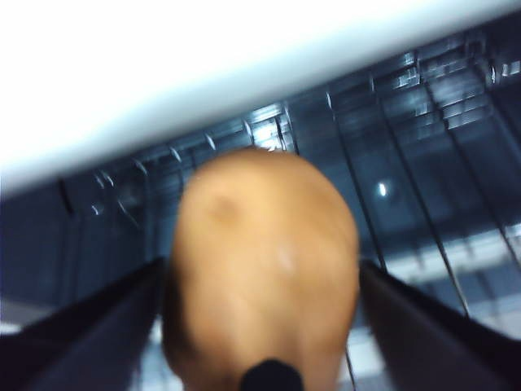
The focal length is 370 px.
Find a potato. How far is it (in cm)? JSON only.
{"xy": [264, 273], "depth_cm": 9.3}
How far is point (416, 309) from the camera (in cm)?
9.4
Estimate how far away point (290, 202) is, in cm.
9.9
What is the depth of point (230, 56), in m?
0.138
